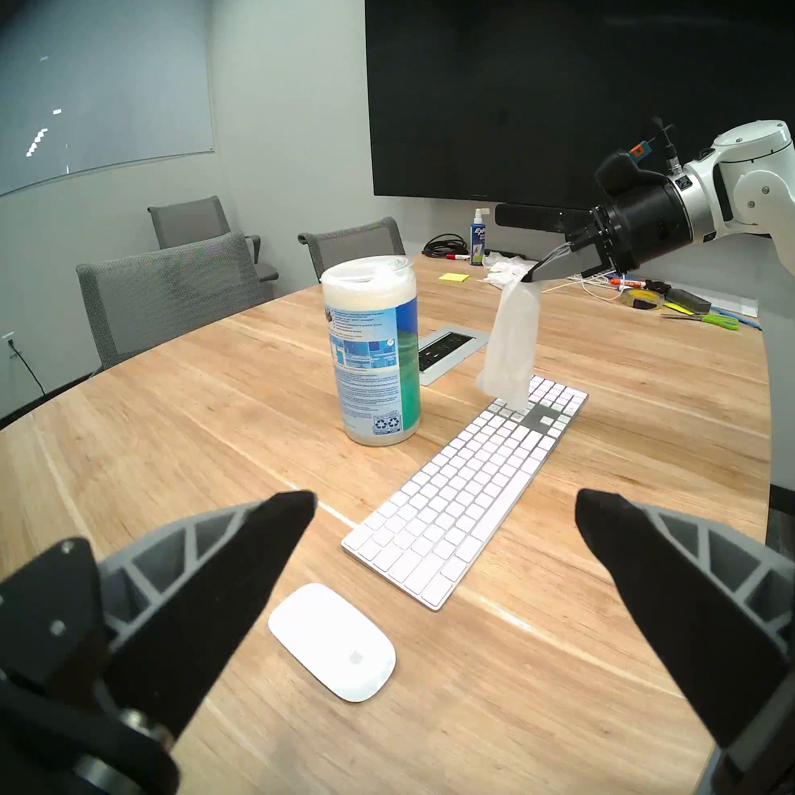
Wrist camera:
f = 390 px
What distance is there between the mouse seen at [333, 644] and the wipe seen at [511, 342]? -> About 350 millimeters
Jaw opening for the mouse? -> About 57 millimeters
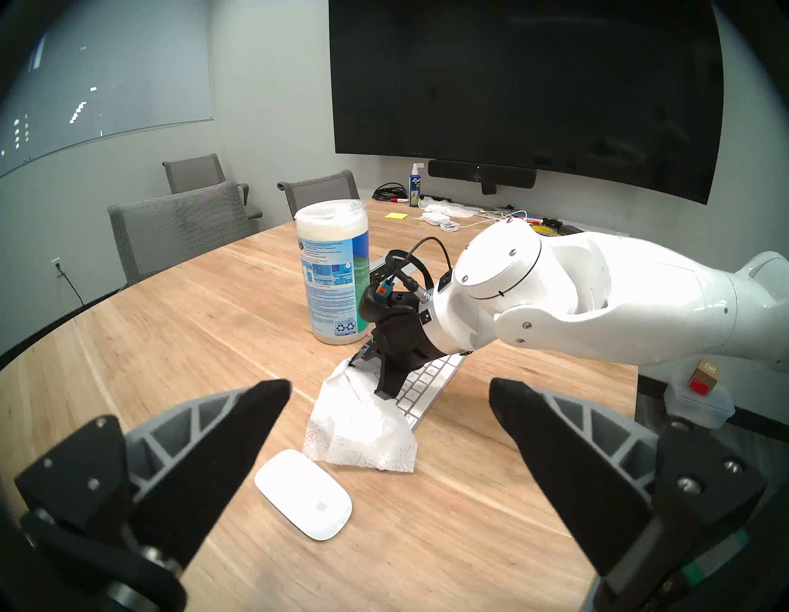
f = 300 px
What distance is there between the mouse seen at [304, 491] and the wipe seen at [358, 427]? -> About 93 millimeters
